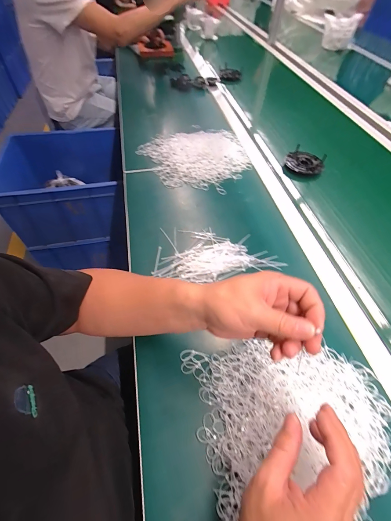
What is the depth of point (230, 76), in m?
1.065
